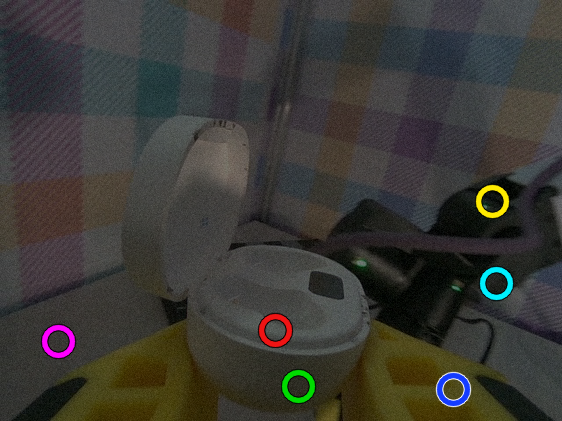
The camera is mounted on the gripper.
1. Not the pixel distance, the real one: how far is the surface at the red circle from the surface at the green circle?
0.011 metres
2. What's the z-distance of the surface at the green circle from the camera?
0.060 metres
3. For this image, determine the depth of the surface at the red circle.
0.059 metres
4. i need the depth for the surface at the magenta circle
0.417 metres
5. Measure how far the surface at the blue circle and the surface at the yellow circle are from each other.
0.266 metres
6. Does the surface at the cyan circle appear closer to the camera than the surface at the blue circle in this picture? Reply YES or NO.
NO
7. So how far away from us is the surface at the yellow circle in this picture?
0.275 metres
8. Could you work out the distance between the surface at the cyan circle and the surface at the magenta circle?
0.471 metres
